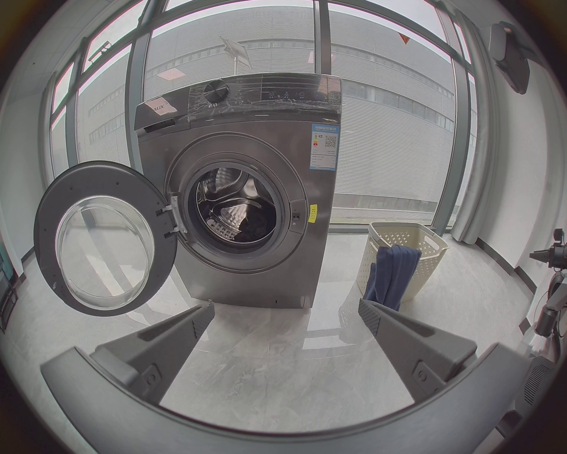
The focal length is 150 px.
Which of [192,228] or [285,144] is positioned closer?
[285,144]

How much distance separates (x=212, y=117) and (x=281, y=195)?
265mm

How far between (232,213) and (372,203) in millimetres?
1184

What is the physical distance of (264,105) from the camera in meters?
0.288

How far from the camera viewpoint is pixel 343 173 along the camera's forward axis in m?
1.136

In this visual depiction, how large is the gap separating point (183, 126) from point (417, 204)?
6.139 ft

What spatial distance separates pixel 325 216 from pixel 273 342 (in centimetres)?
51.8

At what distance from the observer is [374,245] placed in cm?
60.5

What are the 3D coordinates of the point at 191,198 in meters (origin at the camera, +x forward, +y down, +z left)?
(0.440, -0.087, 0.292)

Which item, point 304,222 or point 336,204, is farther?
point 336,204

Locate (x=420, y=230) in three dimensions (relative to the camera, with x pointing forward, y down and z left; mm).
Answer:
(665, 27, -748)

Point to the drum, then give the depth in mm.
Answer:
(236, 207), 692 mm

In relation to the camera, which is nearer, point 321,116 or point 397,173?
point 321,116

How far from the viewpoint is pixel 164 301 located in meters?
0.624

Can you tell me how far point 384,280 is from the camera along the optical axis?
1.574 feet

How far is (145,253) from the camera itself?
30.3 cm

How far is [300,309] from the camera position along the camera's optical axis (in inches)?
25.80

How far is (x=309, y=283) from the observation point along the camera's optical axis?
0.557m
